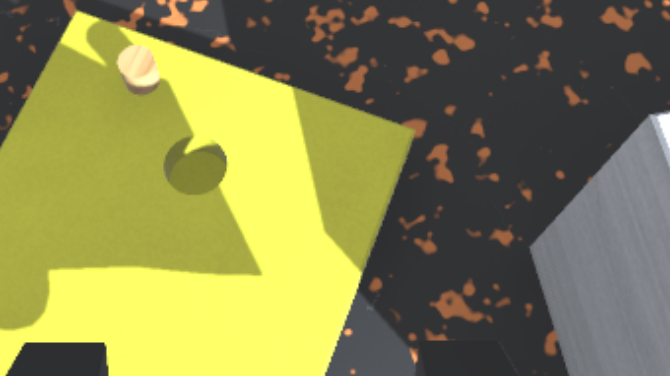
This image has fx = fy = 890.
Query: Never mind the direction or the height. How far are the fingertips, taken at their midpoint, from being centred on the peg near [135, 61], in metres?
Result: about 0.065m
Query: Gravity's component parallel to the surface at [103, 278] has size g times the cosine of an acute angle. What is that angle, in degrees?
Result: about 90 degrees
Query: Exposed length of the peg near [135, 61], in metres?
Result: about 0.007m
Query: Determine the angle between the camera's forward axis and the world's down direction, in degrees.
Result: about 20 degrees
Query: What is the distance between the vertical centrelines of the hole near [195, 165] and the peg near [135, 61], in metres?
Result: about 0.019m
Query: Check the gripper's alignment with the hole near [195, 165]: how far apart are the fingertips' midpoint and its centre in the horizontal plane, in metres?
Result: about 0.046m
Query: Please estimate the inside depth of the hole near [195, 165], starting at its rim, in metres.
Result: about 0.007m
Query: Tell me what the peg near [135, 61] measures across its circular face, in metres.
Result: about 0.006m
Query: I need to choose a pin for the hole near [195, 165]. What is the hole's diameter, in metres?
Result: about 0.011m
